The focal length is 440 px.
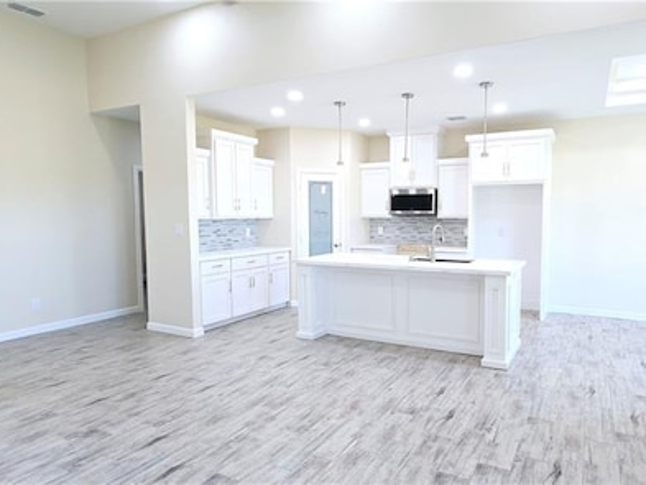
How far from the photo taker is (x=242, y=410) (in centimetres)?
317

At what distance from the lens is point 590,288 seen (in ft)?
17.7

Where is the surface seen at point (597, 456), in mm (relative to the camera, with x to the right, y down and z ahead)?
(1521, 1186, 2280)

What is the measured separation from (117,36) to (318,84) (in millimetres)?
2659

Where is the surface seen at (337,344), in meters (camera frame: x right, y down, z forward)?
(0.17, 1.05, 4.60)

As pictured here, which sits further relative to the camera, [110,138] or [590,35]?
[110,138]

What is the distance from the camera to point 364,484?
2.21 metres

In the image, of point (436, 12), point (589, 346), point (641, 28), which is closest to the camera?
point (641, 28)

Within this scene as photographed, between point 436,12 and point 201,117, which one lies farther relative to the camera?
point 201,117

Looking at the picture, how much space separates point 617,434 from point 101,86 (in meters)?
6.19

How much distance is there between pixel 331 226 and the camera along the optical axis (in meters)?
6.87

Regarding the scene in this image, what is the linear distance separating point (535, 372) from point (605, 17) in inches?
107

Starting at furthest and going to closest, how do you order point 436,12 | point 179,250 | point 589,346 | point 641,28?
point 179,250 > point 589,346 > point 436,12 > point 641,28

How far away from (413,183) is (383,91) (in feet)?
6.67

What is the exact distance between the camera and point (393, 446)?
8.35 feet

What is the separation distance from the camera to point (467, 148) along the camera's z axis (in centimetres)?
628

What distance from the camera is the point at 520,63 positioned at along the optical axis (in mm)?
3537

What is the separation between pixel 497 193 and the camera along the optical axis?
5.96 m

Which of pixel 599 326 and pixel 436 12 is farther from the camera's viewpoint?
pixel 599 326

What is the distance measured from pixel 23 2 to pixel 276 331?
4.14 metres

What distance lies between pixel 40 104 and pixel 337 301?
156 inches

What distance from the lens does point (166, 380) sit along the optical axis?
381cm

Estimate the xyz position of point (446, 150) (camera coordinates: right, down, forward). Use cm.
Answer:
(185, -137, 642)
